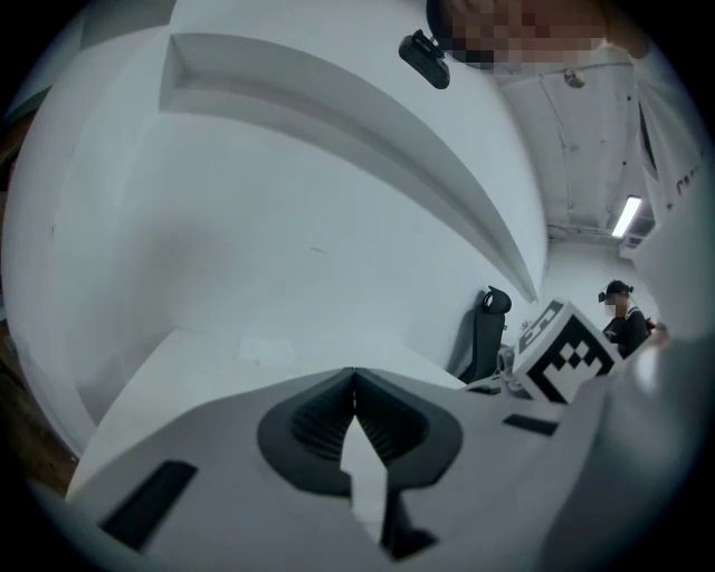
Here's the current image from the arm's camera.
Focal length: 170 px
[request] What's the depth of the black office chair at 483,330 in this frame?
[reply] Maybe 91.9 cm.
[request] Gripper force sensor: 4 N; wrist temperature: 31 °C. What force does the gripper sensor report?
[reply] It reports 4 N.
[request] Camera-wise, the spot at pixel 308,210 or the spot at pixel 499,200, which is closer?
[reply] I'd say the spot at pixel 308,210.
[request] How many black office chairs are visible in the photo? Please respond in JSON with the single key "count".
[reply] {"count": 1}
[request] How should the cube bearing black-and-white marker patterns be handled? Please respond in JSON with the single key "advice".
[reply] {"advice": "Handle the cube gently and avoid scratching, soiling or covering its printed patterns, so that they remain readable."}
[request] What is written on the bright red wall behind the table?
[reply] The wall behind the table is white rather than red, and no writing is visible on it.
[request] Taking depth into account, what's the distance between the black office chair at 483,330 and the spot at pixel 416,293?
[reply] About 66.7 cm, straight-line.
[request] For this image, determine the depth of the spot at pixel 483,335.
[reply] Roughly 91.8 cm.
